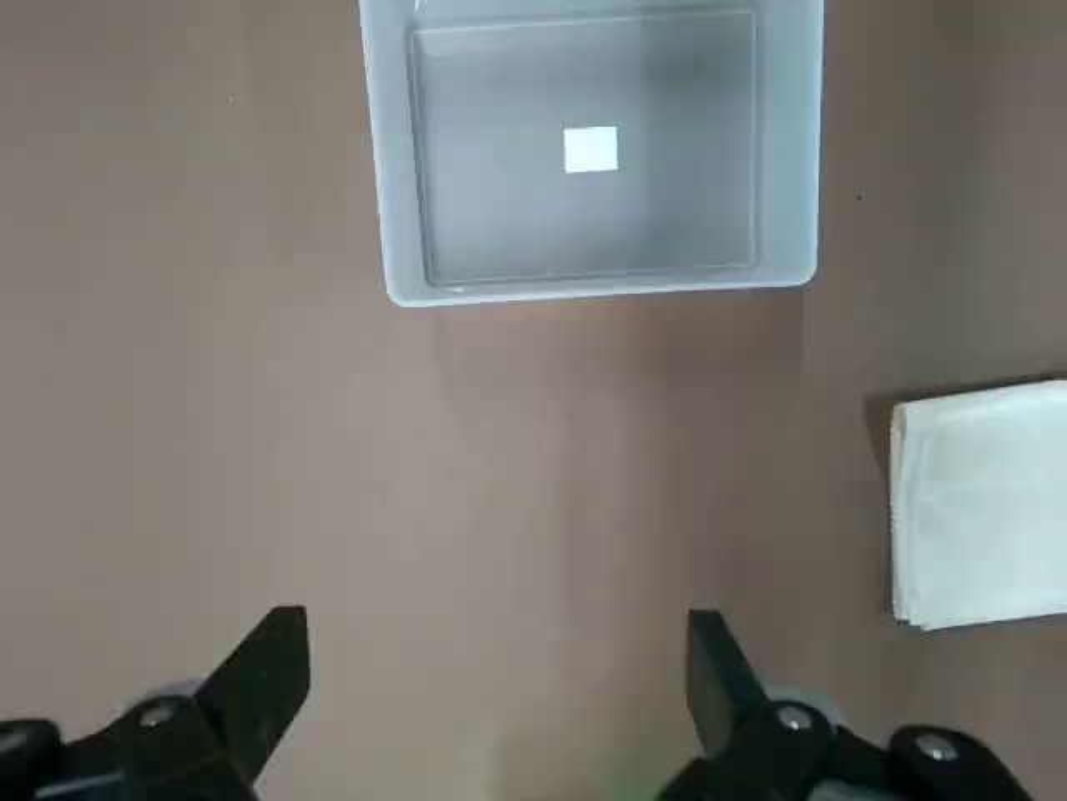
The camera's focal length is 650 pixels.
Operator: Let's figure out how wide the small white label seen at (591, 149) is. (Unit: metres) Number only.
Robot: 0.045
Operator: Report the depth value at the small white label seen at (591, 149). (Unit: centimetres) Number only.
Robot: 55.9
